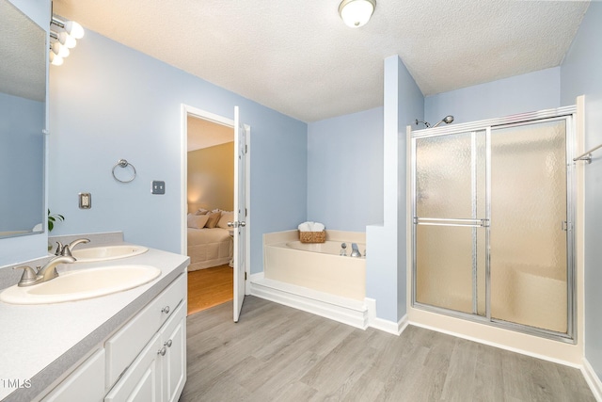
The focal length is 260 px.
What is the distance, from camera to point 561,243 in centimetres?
187

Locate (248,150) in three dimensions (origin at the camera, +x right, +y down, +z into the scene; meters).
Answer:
(-0.65, -0.63, 3.16)

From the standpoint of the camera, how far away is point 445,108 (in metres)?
2.98

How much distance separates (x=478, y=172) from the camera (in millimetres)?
2197

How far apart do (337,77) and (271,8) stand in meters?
1.10

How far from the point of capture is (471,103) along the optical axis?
111 inches

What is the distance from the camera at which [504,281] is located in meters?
2.08

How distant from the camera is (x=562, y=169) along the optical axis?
74.0 inches

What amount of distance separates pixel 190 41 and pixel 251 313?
2.52m

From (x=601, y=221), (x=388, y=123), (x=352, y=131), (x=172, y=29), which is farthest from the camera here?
(x=352, y=131)

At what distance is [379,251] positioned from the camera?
2346 millimetres

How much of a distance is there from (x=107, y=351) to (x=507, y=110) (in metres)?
3.55

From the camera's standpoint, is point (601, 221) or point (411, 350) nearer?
point (601, 221)

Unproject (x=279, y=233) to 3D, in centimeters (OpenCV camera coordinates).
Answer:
(-30, 45, 358)

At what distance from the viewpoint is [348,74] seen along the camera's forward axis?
8.48 ft

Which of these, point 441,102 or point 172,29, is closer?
point 172,29

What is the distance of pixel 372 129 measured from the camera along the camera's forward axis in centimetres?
355

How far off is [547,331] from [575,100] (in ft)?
5.85

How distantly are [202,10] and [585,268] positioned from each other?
312 cm

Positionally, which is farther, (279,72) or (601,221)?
(279,72)

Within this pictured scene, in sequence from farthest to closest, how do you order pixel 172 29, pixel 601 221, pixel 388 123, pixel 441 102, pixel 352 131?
pixel 352 131, pixel 441 102, pixel 388 123, pixel 172 29, pixel 601 221

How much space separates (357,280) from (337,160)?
190 cm

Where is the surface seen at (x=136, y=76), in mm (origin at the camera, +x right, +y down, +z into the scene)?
(-1390, -1051, 2164)
